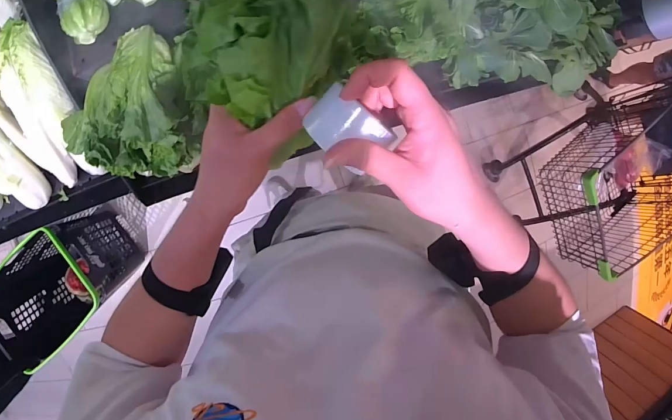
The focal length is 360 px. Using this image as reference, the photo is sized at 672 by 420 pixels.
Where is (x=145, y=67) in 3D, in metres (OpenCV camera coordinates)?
(-0.267, -0.199, 0.430)

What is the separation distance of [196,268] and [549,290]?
13.49 inches

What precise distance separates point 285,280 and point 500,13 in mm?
639

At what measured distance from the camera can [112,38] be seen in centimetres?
47.0

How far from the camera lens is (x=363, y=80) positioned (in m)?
0.23

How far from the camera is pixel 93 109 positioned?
1.598 ft

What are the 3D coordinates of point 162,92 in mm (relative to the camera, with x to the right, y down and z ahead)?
(-247, -168, 455)

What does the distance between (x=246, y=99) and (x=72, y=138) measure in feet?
1.42

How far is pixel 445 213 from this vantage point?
0.26 m

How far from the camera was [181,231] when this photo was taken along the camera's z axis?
30.0 centimetres

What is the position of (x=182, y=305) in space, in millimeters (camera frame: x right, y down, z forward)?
(-152, 99, 332)

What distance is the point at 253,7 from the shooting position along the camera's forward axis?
0.24m

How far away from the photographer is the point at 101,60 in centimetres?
48.1

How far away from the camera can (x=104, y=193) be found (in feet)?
2.33

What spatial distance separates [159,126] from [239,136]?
0.753ft

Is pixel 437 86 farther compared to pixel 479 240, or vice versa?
pixel 437 86

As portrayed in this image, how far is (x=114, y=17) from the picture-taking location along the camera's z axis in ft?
1.51

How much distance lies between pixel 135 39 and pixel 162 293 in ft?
1.27

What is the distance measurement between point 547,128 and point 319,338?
170.8 centimetres
